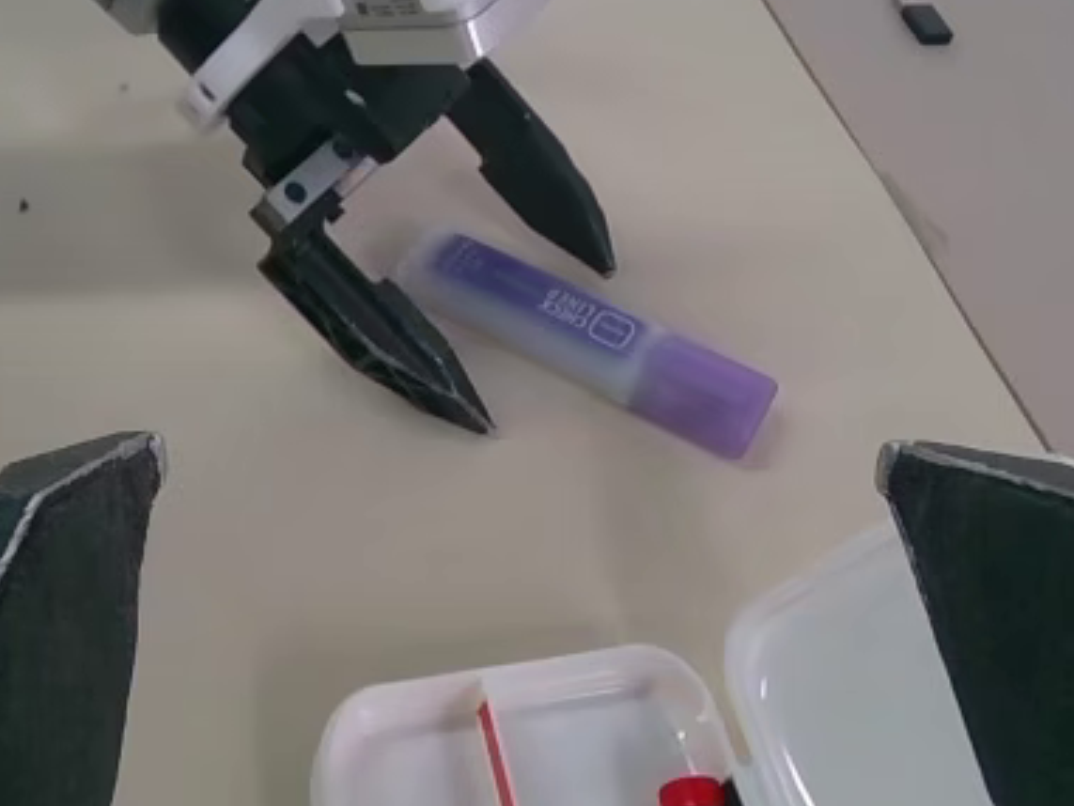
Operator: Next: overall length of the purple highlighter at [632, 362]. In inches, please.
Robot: ~4.3 in.
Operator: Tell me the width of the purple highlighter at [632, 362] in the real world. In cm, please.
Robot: ~2.3 cm.
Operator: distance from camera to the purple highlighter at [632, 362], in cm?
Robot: ~30.6 cm.
